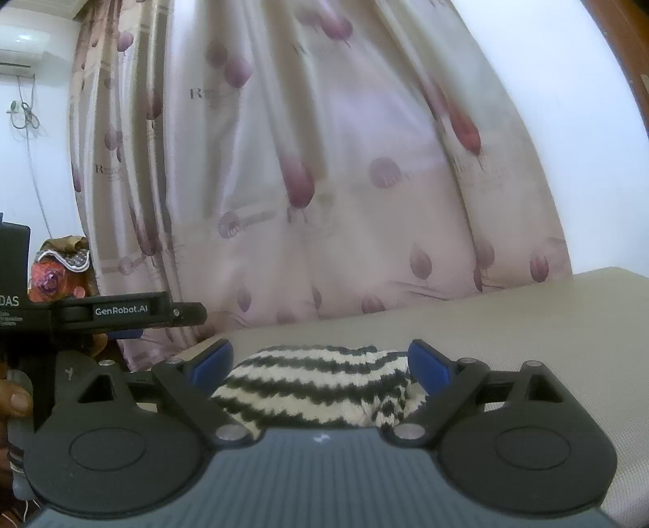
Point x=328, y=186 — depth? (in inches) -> 27.7 inches
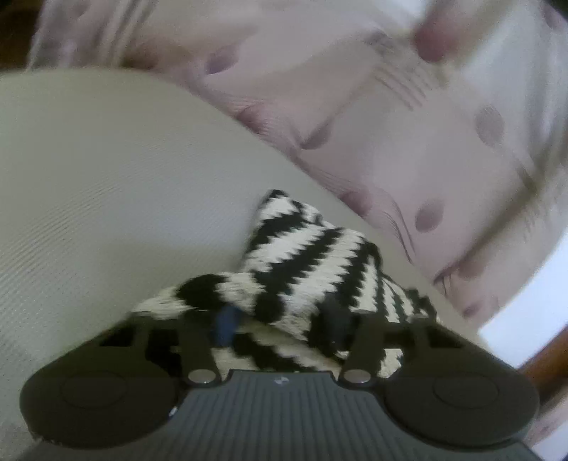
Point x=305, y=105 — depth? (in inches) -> 16.7 inches
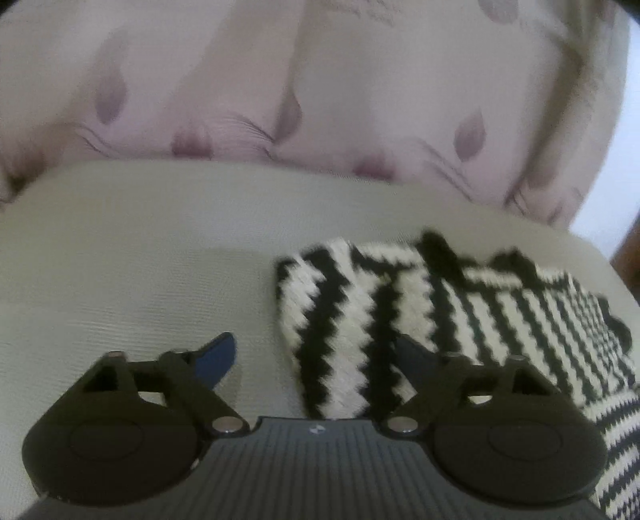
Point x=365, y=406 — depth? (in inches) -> 6.3 inches
